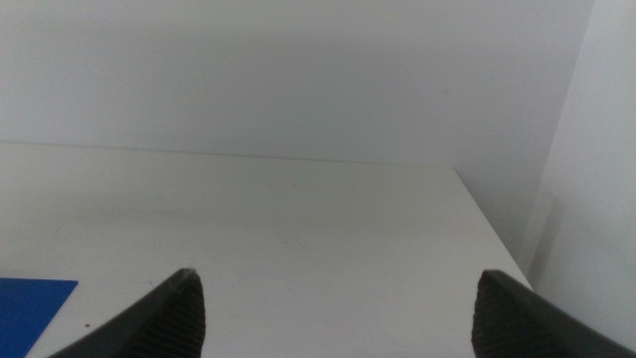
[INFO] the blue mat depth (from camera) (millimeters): 353
